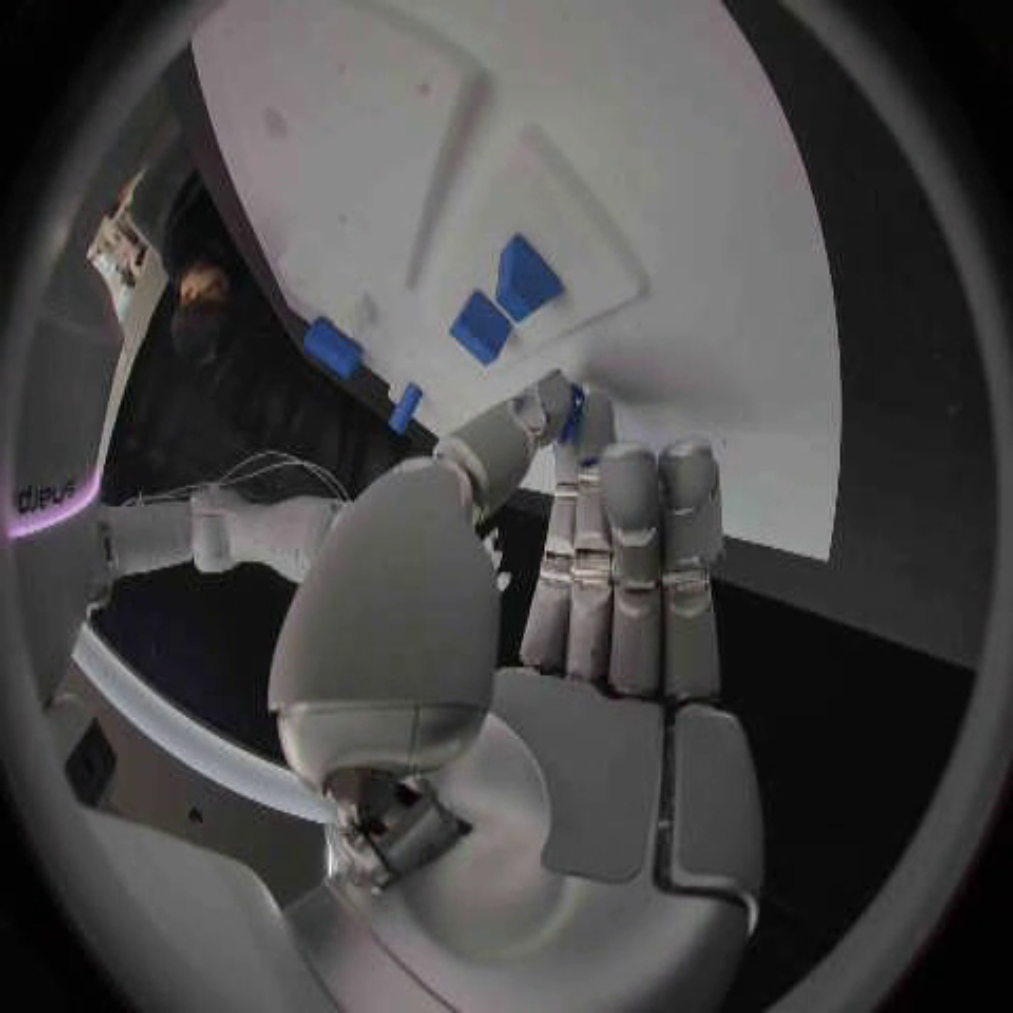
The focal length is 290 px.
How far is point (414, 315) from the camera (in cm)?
16.0
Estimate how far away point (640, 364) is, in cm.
10.2
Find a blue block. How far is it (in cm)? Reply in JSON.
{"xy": [526, 283], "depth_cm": 7.7}
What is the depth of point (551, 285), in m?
0.081
